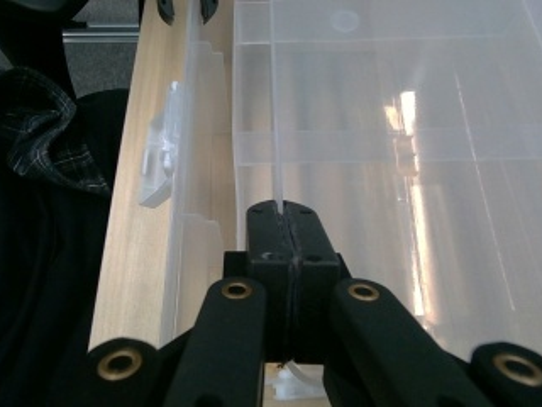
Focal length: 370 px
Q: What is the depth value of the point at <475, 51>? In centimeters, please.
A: 30.7 cm
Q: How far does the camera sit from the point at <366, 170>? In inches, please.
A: 10.8 in
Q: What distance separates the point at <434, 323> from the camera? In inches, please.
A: 9.5 in
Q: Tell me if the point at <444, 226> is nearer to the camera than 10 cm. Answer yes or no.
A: No
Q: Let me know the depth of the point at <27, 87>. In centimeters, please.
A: 37.0 cm
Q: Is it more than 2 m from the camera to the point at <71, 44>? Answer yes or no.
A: No
